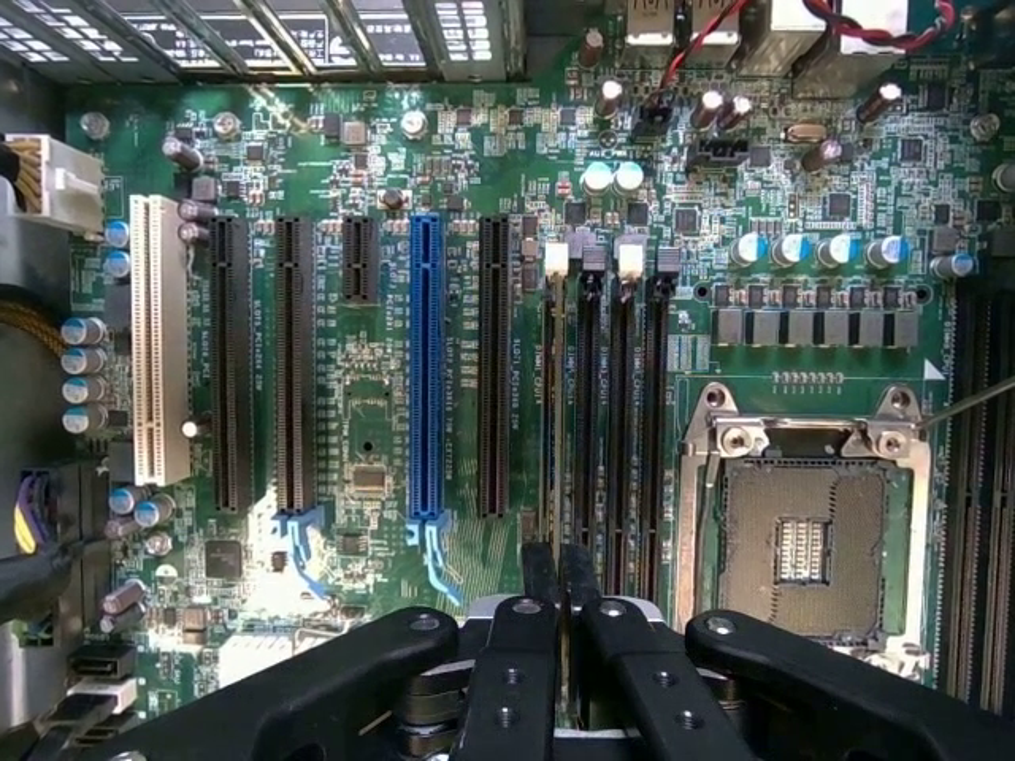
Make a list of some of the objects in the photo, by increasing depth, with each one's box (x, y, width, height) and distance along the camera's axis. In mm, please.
- white power connector: [5, 133, 100, 102]; 178 mm
- green motherboard: [68, 51, 947, 666]; 190 mm

